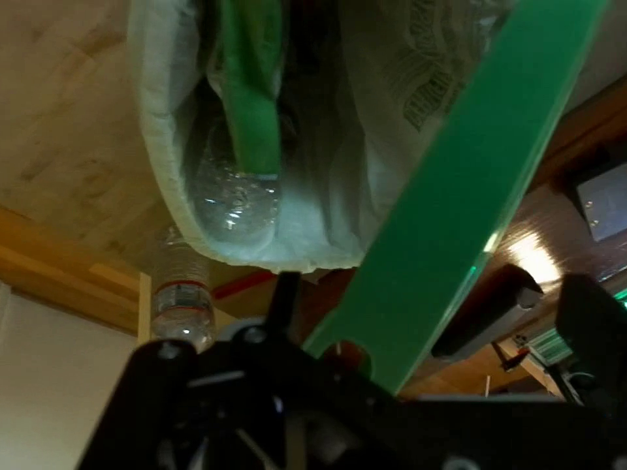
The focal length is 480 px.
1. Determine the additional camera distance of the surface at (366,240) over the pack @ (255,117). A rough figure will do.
Depth difference is 0.11 m.
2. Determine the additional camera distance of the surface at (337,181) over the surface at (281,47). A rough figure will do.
Depth difference is 0.14 m.
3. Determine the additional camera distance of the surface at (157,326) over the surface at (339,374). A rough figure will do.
Depth difference is 0.42 m.
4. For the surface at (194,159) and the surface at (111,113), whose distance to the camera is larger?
The surface at (111,113) is the more distant one.
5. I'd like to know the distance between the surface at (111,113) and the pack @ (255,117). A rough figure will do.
That's roughly 0.30 m.
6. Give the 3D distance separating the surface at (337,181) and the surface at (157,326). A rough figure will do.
0.27 m
